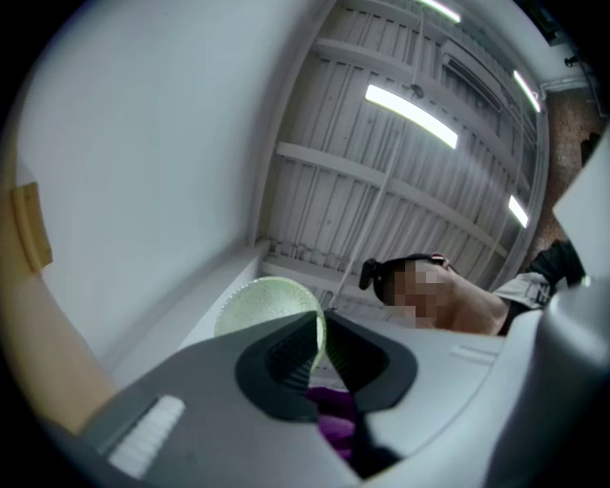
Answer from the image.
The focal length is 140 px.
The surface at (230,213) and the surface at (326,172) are 4.0 ft apart.
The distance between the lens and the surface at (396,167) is 5.2 ft.
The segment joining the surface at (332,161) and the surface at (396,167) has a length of 2.9 ft.
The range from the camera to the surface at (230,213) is 3.9 ft.
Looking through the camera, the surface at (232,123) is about 2.5 ft away.
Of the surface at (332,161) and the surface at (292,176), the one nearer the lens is the surface at (332,161).
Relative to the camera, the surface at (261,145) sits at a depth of 4.2 ft.
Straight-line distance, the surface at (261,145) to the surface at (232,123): 1.7 ft.
